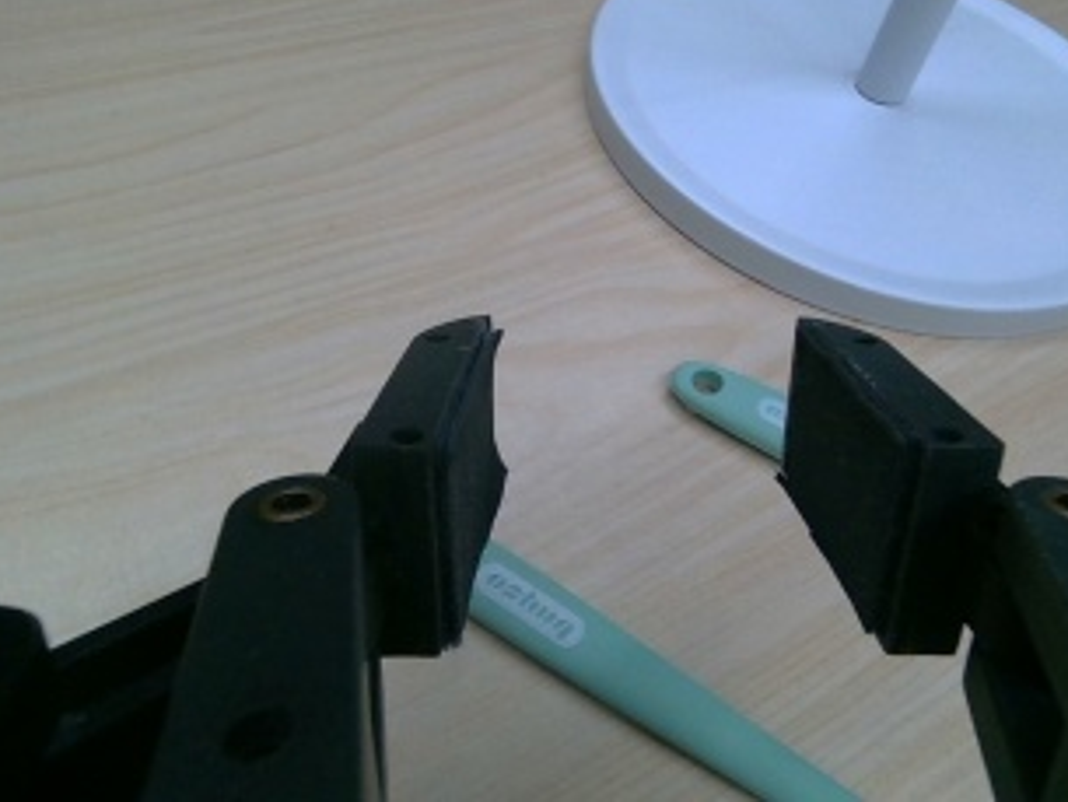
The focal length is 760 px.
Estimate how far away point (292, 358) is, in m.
0.187
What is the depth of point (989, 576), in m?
0.078
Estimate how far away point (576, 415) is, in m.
0.189
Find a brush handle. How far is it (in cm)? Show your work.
Location: (625, 646)
Edges: (638, 723), (674, 671)
Apparent size = sqrt((674 - 638)^2 + (723 - 671)^2) = 63 px
Real size: about 1.2 cm
Depth = focal length * real size / apparent size = 760 * 1.2 / 63 = 14.5 cm
